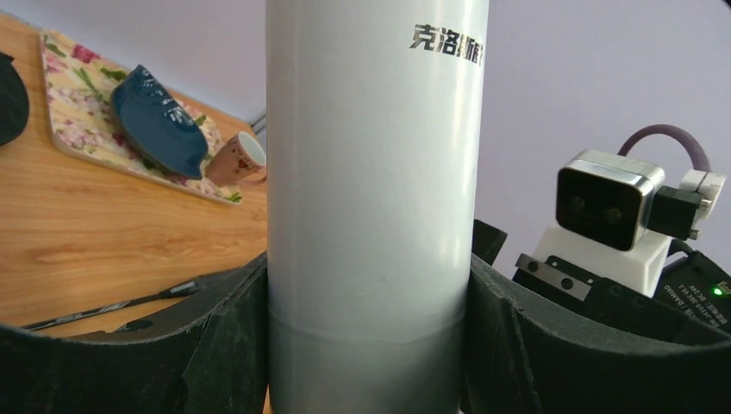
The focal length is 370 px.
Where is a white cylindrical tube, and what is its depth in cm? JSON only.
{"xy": [374, 62], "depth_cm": 8.0}
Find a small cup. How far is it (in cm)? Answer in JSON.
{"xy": [240, 159], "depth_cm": 60.9}
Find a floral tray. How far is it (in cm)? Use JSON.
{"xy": [84, 77], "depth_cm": 51.0}
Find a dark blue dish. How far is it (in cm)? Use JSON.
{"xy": [165, 137], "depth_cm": 54.5}
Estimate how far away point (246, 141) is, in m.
0.631
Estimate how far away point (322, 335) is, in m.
0.091
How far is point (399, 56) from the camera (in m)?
0.080
